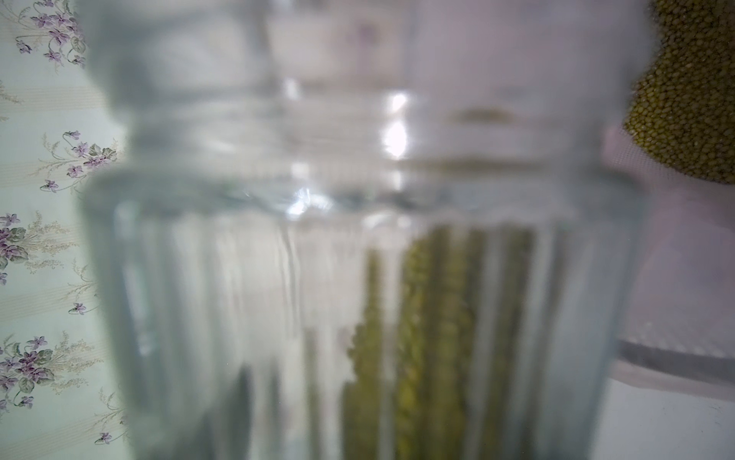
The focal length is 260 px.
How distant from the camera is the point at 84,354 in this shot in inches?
19.17

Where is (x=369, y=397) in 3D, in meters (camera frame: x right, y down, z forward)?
(0.002, 0.045, 0.073)

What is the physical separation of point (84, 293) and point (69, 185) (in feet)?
0.64

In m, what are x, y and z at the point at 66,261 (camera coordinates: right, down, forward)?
(-0.556, 0.061, 0.481)

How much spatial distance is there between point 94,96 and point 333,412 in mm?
682

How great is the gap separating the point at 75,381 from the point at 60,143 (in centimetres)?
41.8

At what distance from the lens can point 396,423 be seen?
232 millimetres

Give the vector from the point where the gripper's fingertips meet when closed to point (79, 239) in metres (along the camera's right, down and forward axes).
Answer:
(-0.537, -0.028, 0.392)

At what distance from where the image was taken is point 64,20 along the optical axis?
47.8 cm

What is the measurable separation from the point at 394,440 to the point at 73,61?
2.539 ft

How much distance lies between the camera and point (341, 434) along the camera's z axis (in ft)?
0.20

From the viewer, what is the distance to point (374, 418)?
67 mm

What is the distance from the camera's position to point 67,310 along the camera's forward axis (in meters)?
0.48

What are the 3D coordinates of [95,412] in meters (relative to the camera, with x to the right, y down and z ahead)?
(-0.509, 0.331, 0.489)

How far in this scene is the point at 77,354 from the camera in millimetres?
484

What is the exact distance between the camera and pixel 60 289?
47.9 centimetres

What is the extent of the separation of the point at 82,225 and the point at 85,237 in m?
0.03

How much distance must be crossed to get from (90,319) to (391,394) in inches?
23.85

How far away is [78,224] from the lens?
48.7 cm
